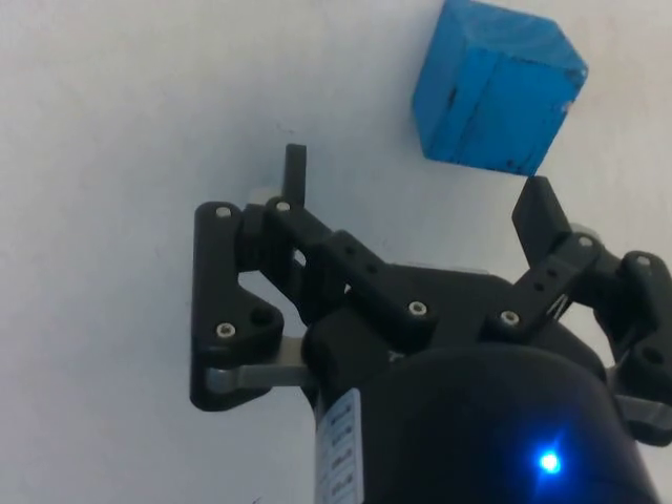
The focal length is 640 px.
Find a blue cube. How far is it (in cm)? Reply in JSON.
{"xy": [502, 76], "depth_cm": 23.8}
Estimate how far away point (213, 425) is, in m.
0.477
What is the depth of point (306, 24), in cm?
27.6
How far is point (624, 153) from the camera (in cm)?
32.3
